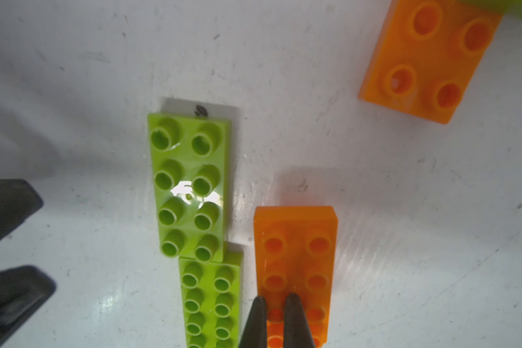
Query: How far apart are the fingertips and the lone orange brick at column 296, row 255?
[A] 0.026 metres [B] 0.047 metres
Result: A
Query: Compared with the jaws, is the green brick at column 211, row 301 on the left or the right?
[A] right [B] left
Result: B
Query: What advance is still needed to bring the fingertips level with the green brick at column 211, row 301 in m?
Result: 0.014 metres
